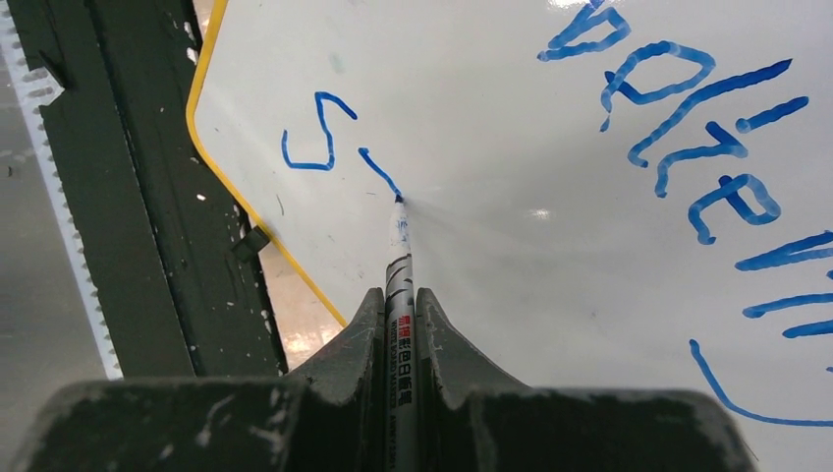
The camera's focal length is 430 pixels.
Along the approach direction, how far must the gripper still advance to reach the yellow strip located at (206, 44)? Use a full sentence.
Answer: Measured along the approach axis, the fingertips are short of the yellow strip located at (206, 44) by 5 inches.
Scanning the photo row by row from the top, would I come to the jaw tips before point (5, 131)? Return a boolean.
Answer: False.
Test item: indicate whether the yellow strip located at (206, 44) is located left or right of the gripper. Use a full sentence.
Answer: The side of the gripper that the yellow strip located at (206, 44) is on is the left.
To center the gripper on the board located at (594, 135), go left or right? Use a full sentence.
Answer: To reach the board located at (594, 135), the hand has to go right.
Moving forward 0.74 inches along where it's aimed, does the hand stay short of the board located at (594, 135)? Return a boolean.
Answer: True
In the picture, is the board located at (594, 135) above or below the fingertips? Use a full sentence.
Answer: The board located at (594, 135) appears above the fingertips in the picture.
